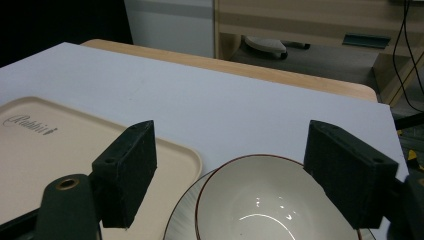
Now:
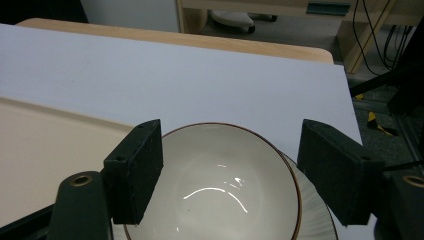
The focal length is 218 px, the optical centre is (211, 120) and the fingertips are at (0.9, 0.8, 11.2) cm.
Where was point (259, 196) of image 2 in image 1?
[310, 229]
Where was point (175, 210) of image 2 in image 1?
[228, 232]
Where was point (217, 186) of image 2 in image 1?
[267, 213]
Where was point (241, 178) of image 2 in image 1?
[291, 209]
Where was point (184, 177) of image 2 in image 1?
[237, 202]
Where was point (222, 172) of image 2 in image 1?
[272, 201]
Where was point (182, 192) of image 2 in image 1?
[235, 216]
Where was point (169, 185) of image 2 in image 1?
[223, 208]
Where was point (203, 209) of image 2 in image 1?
[254, 234]
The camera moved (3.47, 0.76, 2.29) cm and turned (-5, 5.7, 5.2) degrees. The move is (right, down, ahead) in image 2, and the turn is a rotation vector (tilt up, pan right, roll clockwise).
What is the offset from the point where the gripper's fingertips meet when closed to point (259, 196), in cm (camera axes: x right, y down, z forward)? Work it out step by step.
Match in image 1: (310, 229)
Lens distortion: small
Corrected for the turn = (310, 229) rotated by (5, -5.7, -5.2) degrees = (290, 195)
Parallax in x = 290 - 259 = 31 px
Pixels from centre = 290 - 211 = 79 px
Depth = (focal length * move right - pixels from centre * move ahead) / parallax = (218 * 3.47 - 79 * 2.29) / 31 = (756.46 - 180.91) / 31 = 575.55 / 31 = 18.6 cm
Right of the camera = (x - centre x) * depth / focal length = (259 - 211) * 18.6 / 218 = 4.1 cm
Down from the camera = (y - centre y) * depth / focal length = (196 - 120) * 18.6 / 218 = 6.5 cm
Offset = (right, down, depth) - fingertips = (4.1, 6.5, 18.6) - (0.9, 0.8, 11.2) = (3.2, 5.7, 7.4) cm
Between the fingers? no
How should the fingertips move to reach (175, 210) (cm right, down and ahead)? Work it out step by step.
Match in image 1: (228, 232)
Lens distortion: small
Corrected for the turn = (228, 232) rotated by (5, -5.7, -5.2) degrees = (215, 208)
Parallax in x = 215 - 175 = 40 px
Pixels from centre = 215 - 211 = 4 px
Depth = (focal length * move right - pixels from centre * move ahead) / parallax = (218 * 3.47 - 4 * 2.29) / 40 = (756.46 - 9.16) / 40 = 747.3 / 40 = 18.7 cm
Right of the camera = (x - centre x) * depth / focal length = (175 - 211) * 18.7 / 218 = -3.1 cm
Down from the camera = (y - centre y) * depth / focal length = (210 - 120) * 18.7 / 218 = 7.7 cm
Offset = (right, down, depth) - fingertips = (-3.1, 7.7, 18.7) - (0.9, 0.8, 11.2) = (-4.0, 6.9, 7.5) cm
Between the fingers? no
